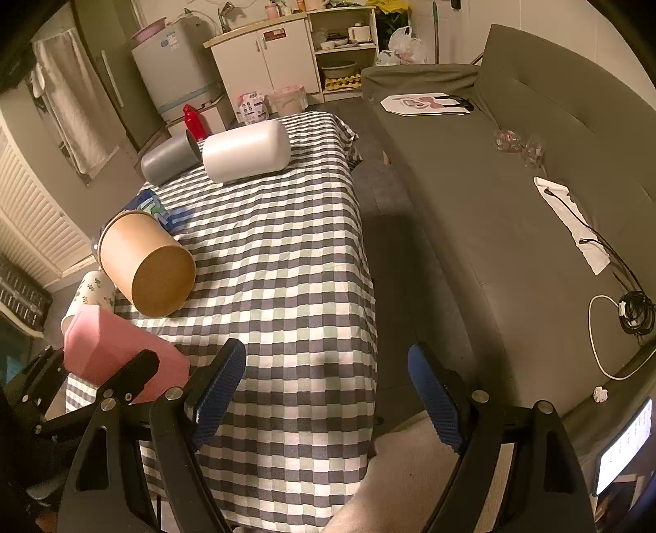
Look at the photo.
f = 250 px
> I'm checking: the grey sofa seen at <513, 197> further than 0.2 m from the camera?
yes
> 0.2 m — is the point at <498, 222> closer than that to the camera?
no
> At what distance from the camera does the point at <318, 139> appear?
It's roughly 0.336 m from the lens.
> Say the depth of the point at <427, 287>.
It's 0.764 m away.
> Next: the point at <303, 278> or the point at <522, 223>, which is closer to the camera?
The point at <303, 278> is closer.
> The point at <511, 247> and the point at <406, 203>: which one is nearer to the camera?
The closer one is the point at <511, 247>.
